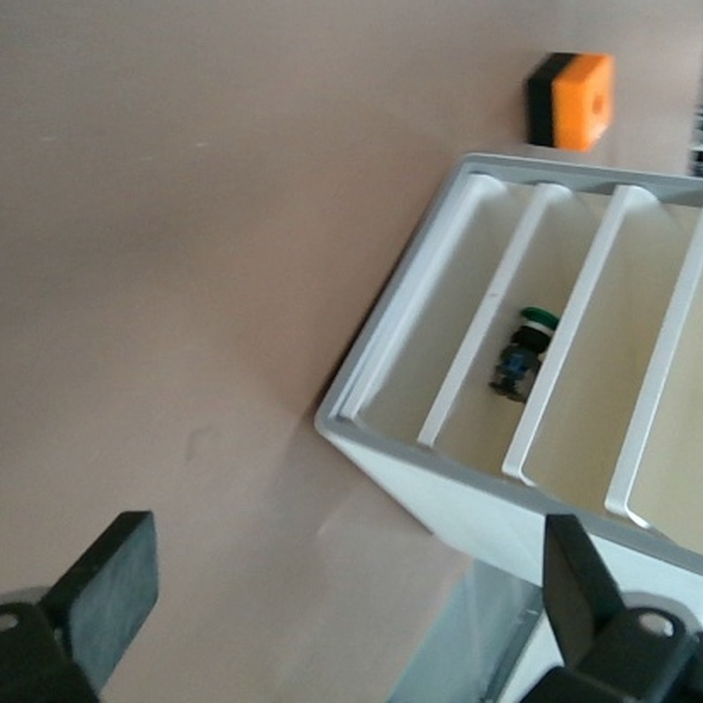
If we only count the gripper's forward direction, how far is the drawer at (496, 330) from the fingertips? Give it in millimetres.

366 millimetres

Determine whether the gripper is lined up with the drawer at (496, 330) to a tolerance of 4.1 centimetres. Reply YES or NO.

NO

